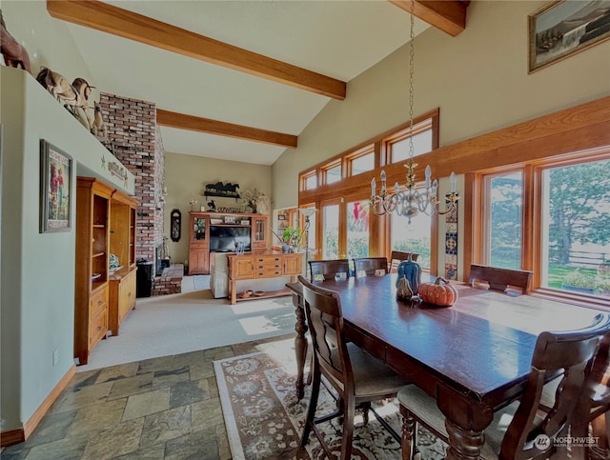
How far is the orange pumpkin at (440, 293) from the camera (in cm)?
177.6
